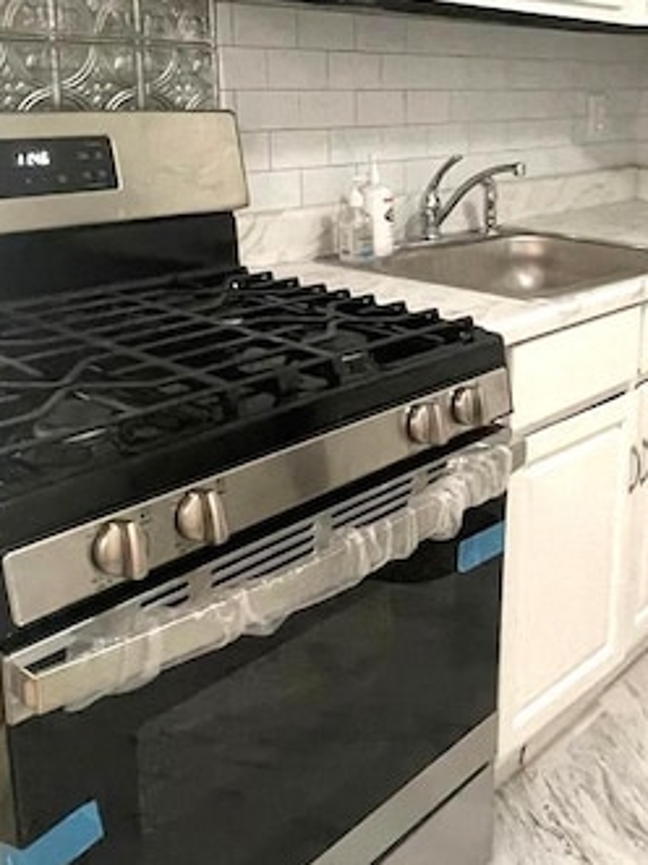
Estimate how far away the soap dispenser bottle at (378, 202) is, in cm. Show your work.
Endpoints: (375, 158), (377, 259)
Actual span ≈ 20.5 cm
Span in the image = sqrt((377 - 375)^2 + (259 - 158)^2) = 101 px
Focal length ≈ 1010 px
Depth = focal length * actual span / span in the image = 1010 * 20.5 / 101 = 205.0 cm
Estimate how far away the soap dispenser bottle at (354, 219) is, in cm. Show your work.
Endpoints: (359, 178), (360, 260)
Actual span ≈ 16.6 cm
Span in the image = sqrt((360 - 359)^2 + (260 - 178)^2) = 82 px
Depth = focal length * actual span / span in the image = 1010 * 16.6 / 82 = 204.5 cm
